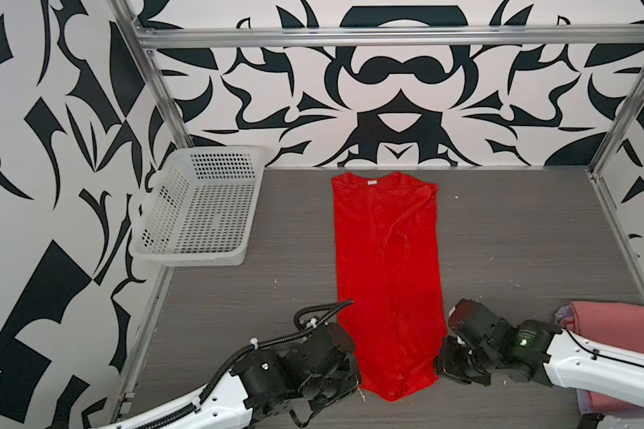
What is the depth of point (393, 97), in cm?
110.7
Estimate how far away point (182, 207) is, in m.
1.14
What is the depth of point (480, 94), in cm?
109.7
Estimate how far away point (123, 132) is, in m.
0.93
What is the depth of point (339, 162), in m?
1.26
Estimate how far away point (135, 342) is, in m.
0.95
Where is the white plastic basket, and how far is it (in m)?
(200, 206), 1.143 m
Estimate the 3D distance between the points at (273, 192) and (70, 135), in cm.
48.9
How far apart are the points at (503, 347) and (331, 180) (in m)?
0.72
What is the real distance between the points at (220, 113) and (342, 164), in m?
0.37
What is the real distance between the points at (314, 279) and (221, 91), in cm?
53.9
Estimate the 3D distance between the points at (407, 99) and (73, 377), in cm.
94.0
